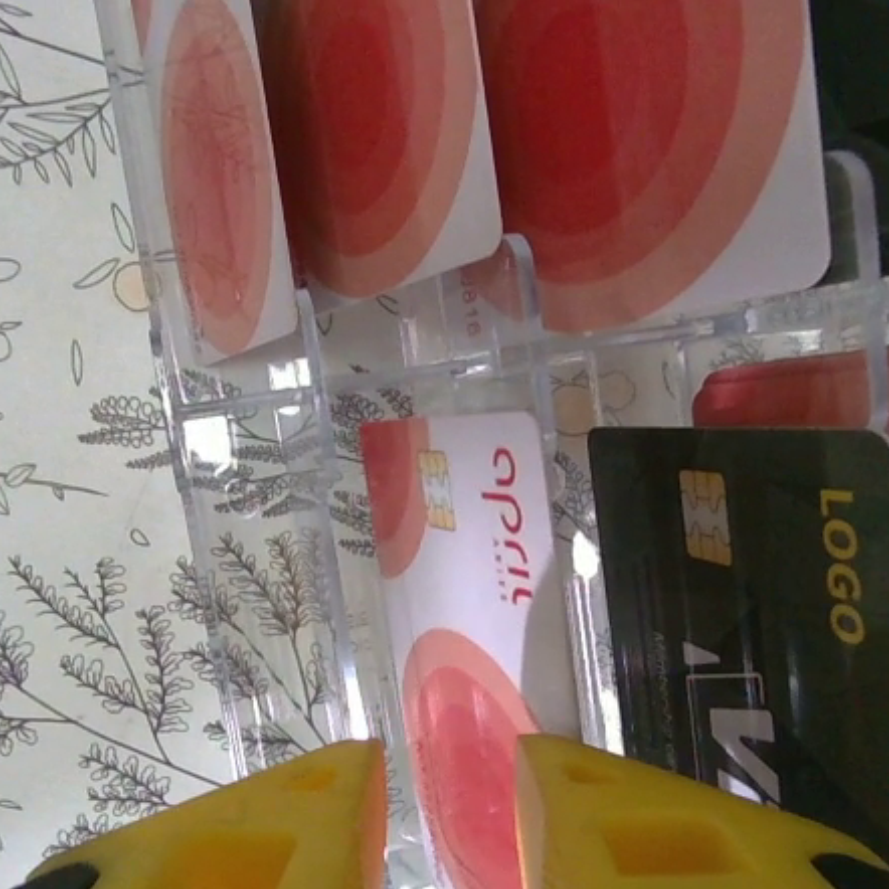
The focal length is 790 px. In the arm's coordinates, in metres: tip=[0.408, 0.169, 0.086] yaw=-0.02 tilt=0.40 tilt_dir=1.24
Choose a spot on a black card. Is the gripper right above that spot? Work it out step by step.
Black card: at (755, 576)
Spot straight below the gripper: (438, 732)
Error right in the picture ≈ 0.034 m
Error up in the picture ≈ 0.024 m
Picture right, in the arm's axes = (cos(yaw), sin(yaw)) = (cos(-0.02), sin(-0.02)) = (1.000, -0.020)
Picture up, in the arm's axes = (-sin(yaw), cos(yaw)) = (0.020, 1.000)
Move = error right * picture right + error up * picture up = 0.034 * (1.000, -0.020) + 0.024 * (0.020, 1.000) = (0.034, 0.023) m
New position = tip + move = (0.408, 0.169) + (0.034, 0.023) = (0.442, 0.192) m
Length of the move = sqrt(0.034^2 + 0.023^2) = 0.041 m
Lined up (within 0.02 m)? 0.041 >= 0.02, so no
